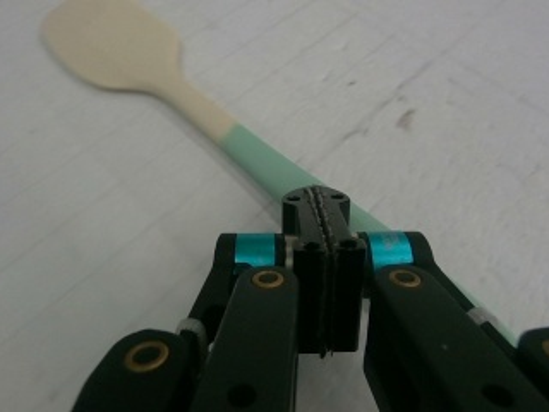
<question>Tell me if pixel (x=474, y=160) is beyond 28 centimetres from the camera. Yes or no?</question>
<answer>No</answer>
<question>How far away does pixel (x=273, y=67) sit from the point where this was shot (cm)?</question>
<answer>Approximately 14.7 centimetres</answer>
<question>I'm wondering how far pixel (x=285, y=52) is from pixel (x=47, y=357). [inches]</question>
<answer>Approximately 5.2 inches</answer>
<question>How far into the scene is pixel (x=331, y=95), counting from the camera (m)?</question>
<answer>Approximately 0.141 metres</answer>
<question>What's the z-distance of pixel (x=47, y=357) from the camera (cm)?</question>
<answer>Approximately 9.8 centimetres</answer>
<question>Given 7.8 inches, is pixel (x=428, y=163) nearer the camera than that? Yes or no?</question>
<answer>Yes</answer>
